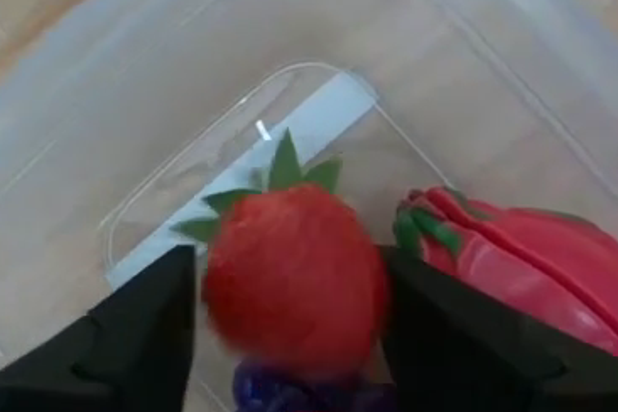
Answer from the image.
Making a two-panel strip of the strawberry near (x=296, y=281) and the red pepper near (x=539, y=276) arranged as they are in the photo, which panel goes on the left, the red pepper near (x=539, y=276) or the strawberry near (x=296, y=281)?
the strawberry
Suppose the strawberry near (x=296, y=281) is rotated so it points at the red pepper near (x=539, y=276). Does it then point right or left in the camera's view?
right
